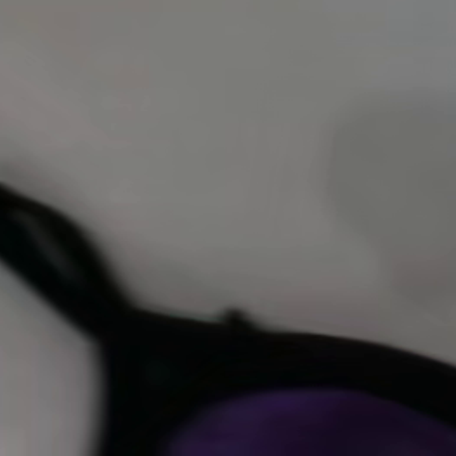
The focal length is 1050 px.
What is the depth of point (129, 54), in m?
0.28
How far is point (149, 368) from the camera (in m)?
0.27
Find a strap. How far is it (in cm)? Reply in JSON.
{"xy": [30, 236], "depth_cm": 26.9}
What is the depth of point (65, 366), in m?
0.27
